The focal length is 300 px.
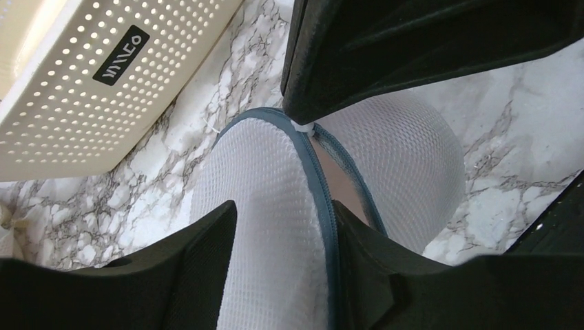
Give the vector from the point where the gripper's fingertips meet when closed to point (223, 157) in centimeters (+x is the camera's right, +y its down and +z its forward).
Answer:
(-3.6, -2.5, 3.2)

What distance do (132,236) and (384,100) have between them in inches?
13.82

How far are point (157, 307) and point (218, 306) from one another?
5.3 cm

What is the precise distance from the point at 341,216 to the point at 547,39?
7.9 cm

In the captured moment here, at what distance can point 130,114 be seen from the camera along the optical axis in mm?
313

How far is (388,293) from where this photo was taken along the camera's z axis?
5.3 cm

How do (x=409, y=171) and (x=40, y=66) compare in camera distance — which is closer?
(x=409, y=171)

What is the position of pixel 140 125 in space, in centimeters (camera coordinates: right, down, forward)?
(-17.6, -4.9, 33.7)

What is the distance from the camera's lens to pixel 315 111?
10.2 centimetres

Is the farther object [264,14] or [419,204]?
[264,14]

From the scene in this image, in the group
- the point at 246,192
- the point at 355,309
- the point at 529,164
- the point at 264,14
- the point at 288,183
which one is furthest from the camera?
the point at 264,14

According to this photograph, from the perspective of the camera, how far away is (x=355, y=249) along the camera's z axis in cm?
8.7

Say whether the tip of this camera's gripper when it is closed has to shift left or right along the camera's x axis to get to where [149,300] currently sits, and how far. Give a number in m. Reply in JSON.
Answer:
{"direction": "left", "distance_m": 0.021}

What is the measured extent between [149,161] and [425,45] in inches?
14.08

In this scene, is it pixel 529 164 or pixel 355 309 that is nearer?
pixel 355 309

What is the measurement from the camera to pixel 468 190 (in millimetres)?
279

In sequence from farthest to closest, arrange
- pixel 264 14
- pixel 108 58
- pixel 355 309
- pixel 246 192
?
pixel 264 14 → pixel 108 58 → pixel 246 192 → pixel 355 309

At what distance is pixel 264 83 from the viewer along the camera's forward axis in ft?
1.084

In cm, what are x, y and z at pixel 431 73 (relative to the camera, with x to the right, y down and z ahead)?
(3.9, -2.8, 8.6)

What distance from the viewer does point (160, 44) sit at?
10.83 inches

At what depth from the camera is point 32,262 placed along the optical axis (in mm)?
415

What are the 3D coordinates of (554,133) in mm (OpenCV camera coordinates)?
(231, -32, 262)

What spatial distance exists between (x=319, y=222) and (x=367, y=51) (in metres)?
0.060

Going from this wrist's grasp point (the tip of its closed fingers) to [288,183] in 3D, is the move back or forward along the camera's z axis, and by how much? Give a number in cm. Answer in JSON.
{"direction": "back", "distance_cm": 2.3}

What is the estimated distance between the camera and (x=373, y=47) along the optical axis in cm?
8.2

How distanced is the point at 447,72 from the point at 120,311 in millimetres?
96

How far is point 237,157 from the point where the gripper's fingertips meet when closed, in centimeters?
3.9
